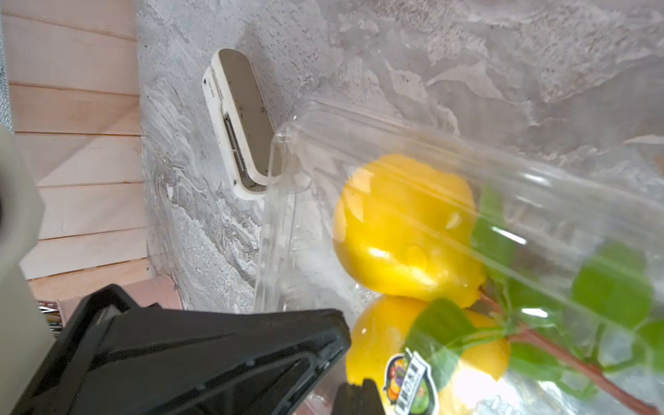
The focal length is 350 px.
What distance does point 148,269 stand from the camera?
559mm

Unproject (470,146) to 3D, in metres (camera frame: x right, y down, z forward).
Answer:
(0.065, -0.027, 0.157)

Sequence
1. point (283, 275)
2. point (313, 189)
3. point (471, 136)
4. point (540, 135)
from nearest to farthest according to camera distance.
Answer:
point (540, 135), point (471, 136), point (313, 189), point (283, 275)

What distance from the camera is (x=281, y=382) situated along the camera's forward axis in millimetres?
110

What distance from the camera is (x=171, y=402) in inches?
3.54

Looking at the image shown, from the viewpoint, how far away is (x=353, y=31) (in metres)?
0.201

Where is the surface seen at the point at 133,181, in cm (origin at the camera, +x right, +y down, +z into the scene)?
(-29.8, -3.8, 55.1)

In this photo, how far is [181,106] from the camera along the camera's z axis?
39.8 centimetres

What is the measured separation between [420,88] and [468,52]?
1.11 inches

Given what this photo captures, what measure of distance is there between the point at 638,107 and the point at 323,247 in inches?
7.22

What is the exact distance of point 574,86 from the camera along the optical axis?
4.88 inches

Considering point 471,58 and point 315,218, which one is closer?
point 471,58

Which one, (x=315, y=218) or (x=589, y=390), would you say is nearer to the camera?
(x=589, y=390)

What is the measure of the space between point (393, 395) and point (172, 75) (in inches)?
15.79

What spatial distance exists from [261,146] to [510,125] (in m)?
0.170

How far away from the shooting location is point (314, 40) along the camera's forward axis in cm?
22.7

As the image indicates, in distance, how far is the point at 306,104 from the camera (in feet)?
0.787

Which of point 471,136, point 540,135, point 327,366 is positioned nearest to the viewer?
point 327,366

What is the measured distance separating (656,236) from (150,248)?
56.9 cm

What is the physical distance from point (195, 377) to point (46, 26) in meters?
0.539

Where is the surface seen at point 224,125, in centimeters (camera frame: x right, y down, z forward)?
(-8.1, -5.9, 27.3)

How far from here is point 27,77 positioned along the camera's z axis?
1.476 ft

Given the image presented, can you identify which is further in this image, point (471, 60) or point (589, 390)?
point (471, 60)
